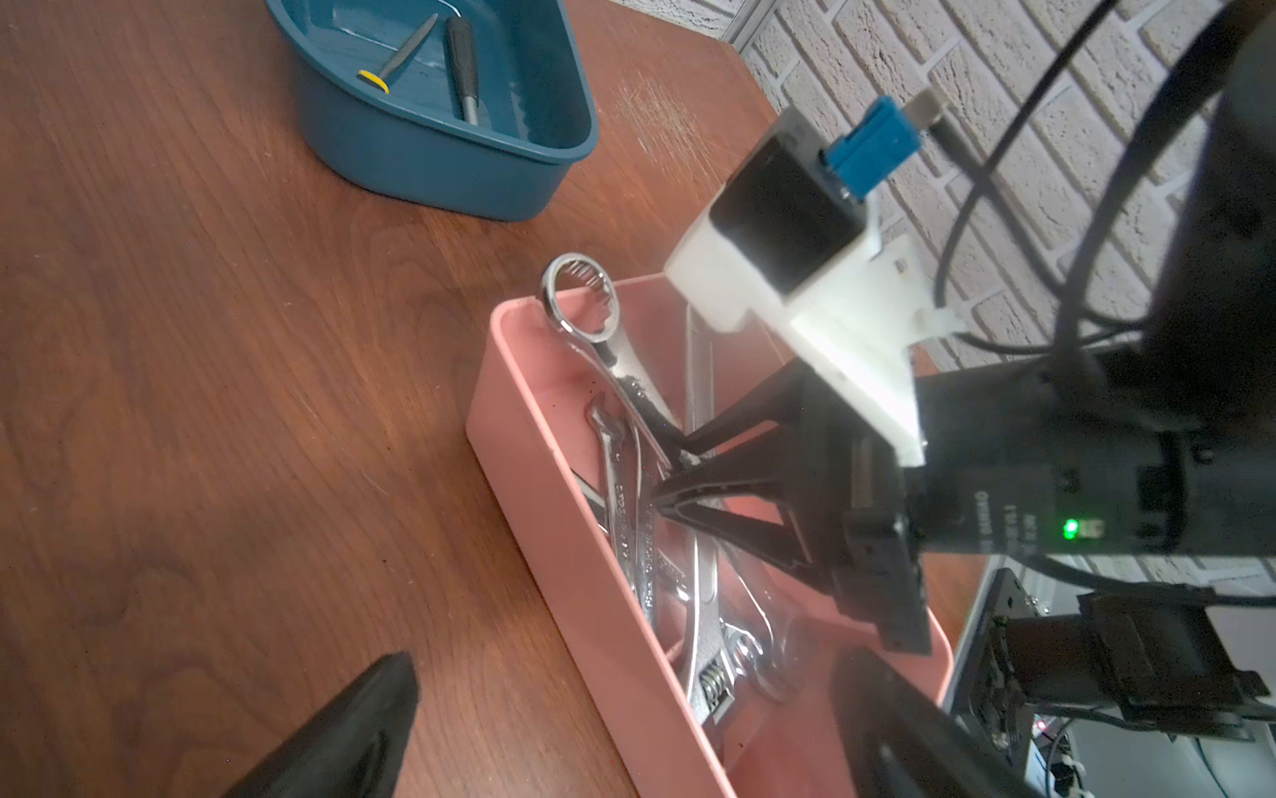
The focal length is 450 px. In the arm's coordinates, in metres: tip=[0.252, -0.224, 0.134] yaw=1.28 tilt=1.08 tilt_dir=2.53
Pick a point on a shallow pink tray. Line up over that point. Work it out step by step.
Shallow pink tray: pixel (529, 433)
Spot straight below the gripper: (484, 665)
Offset right in the picture ~ -0.011 m, ignoring height (the point only appears right of the landing spot because of the viewpoint)
Offset up in the picture ~ 0.070 m
Picture right, in the arm's axes = (cos(yaw), sin(yaw)) = (cos(1.28), sin(1.28)) = (0.287, 0.958)
Picture up, in the arm's axes = (-sin(yaw), cos(yaw)) = (-0.958, 0.287)
Move = offset right * picture right + offset up * picture up = -0.011 * (0.287, 0.958) + 0.070 * (-0.958, 0.287) = (-0.070, 0.010) m
New position = tip + move = (0.252, -0.224) + (-0.070, 0.010) = (0.182, -0.214) m
Distance to move = sqrt((-0.070)**2 + 0.010**2) = 0.071 m
Lined up to begin with (within 0.02 m)? 0.071 >= 0.02, so no
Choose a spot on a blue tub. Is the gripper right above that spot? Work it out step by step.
Blue tub: pixel (396, 142)
Spot straight below the gripper: (484, 665)
Offset right in the picture ~ -0.087 m
Offset up in the picture ~ 0.211 m
Picture right, in the arm's axes = (cos(yaw), sin(yaw)) = (cos(1.28), sin(1.28)) = (0.287, 0.958)
Picture up, in the arm's axes = (-sin(yaw), cos(yaw)) = (-0.958, 0.287)
Move = offset right * picture right + offset up * picture up = -0.087 * (0.287, 0.958) + 0.211 * (-0.958, 0.287) = (-0.227, -0.023) m
New position = tip + move = (0.252, -0.224) + (-0.227, -0.023) = (0.025, -0.247) m
Distance to move = sqrt((-0.227)**2 + (-0.023)**2) = 0.228 m
Lined up (within 0.02 m)? 0.228 >= 0.02, so no
